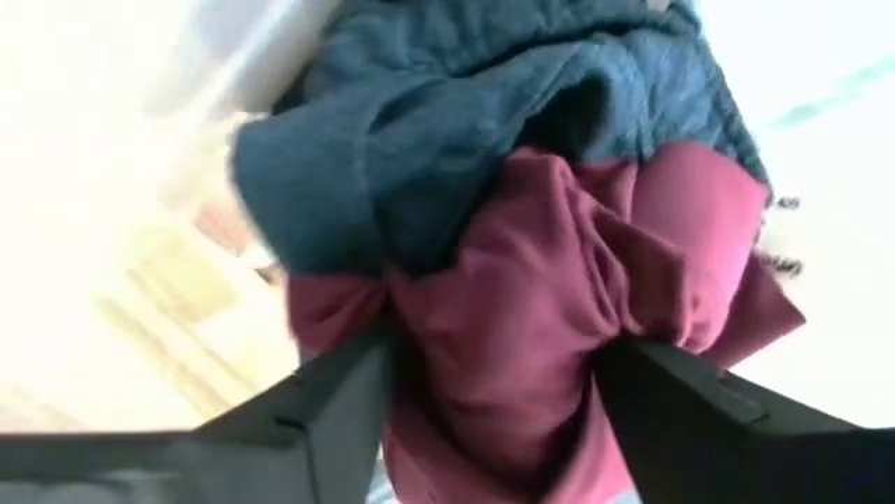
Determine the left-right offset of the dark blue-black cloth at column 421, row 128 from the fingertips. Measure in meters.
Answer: The arm's lateral step to align the jaws with the dark blue-black cloth at column 421, row 128 is 0.017 meters to the left.
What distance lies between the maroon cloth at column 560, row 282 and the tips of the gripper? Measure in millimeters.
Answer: The gap between the jaw tips and the maroon cloth at column 560, row 282 is about 27 millimeters.
